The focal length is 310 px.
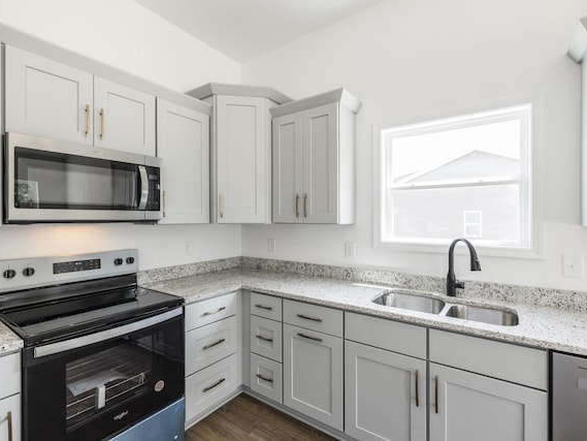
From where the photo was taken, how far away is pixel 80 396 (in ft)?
4.71

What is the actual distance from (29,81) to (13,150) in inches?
14.6

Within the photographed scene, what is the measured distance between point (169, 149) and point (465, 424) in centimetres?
233

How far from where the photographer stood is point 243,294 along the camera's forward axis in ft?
7.58

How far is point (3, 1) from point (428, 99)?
257cm

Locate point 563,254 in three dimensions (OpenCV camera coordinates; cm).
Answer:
(151, 19, 169)

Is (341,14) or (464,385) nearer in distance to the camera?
(464,385)

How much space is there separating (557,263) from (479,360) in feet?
2.66

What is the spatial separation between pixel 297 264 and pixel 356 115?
1.34 meters

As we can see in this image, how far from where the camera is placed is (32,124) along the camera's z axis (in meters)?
1.54

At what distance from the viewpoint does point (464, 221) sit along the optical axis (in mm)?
2060

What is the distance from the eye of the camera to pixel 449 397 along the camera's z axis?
1490 millimetres

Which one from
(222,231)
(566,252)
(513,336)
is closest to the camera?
(513,336)

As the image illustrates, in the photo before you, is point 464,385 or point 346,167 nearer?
point 464,385

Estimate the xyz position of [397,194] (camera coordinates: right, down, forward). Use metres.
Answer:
(0.79, -0.20, 2.33)

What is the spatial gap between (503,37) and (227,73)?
91.2 inches

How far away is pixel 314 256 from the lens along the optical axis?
2663 millimetres

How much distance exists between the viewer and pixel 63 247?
6.24 ft

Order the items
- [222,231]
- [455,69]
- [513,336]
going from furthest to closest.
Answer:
1. [222,231]
2. [455,69]
3. [513,336]

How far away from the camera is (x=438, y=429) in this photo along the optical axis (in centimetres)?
152

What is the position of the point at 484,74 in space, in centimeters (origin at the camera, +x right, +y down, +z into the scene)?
(120, -91, 191)

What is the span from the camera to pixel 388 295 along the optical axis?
2.11 metres

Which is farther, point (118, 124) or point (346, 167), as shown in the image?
point (346, 167)
